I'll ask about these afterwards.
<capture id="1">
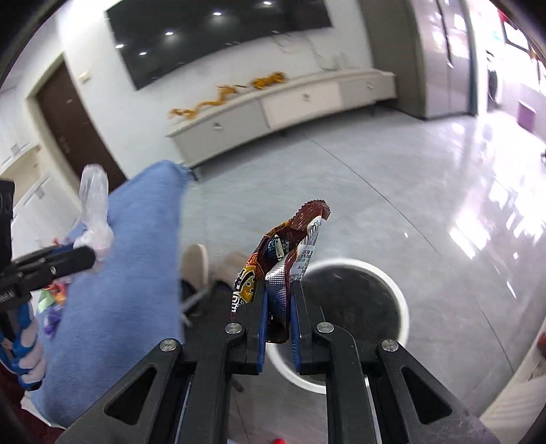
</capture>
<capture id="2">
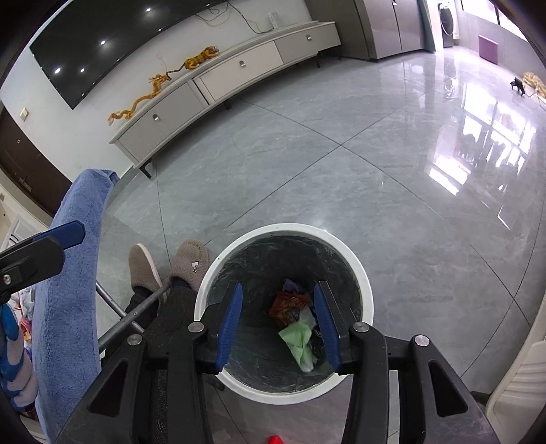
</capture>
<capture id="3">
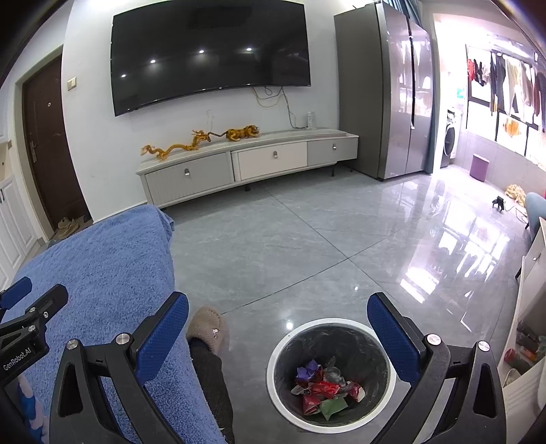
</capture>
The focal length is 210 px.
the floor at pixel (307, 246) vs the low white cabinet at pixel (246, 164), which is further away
the low white cabinet
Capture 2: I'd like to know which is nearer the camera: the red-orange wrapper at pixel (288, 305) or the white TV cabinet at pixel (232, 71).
the red-orange wrapper
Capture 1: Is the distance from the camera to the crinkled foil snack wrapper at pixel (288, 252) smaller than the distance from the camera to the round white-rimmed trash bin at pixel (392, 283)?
yes
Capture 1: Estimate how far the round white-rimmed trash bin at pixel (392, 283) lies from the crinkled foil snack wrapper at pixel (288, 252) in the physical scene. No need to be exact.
28 centimeters
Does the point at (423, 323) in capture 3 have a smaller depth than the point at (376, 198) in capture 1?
yes
